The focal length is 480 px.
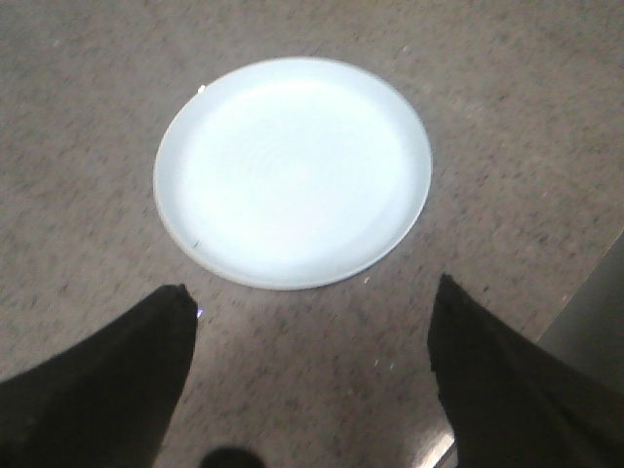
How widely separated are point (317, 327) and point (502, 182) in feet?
0.513

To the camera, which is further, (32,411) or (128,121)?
(128,121)

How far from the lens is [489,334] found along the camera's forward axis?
89 mm

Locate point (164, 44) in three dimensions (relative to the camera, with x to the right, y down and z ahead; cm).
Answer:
(-12.5, -14.1, 40.5)

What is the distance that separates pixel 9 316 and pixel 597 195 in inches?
15.09

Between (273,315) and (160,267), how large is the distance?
0.270ft

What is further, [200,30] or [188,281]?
[200,30]

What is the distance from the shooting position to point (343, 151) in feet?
1.112

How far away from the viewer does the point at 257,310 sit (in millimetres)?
294

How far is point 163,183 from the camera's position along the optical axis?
32.0 cm

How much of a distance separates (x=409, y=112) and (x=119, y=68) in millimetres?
239

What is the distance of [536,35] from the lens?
0.378 m

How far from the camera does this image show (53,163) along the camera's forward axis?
1.168 ft

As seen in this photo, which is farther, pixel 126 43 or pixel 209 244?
pixel 126 43

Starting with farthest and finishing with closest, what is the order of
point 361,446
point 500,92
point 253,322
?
1. point 500,92
2. point 253,322
3. point 361,446

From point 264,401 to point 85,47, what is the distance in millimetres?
328

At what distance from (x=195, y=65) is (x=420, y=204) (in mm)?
219

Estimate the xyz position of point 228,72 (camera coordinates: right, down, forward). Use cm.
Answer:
(-6.8, -11.2, 38.5)

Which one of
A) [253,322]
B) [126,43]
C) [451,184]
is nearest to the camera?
[253,322]

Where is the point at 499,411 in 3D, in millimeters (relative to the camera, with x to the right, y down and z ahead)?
(33, 35, 85)

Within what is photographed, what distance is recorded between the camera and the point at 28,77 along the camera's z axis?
398mm

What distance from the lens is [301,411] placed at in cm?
26.6

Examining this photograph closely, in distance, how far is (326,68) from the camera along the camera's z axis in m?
0.354
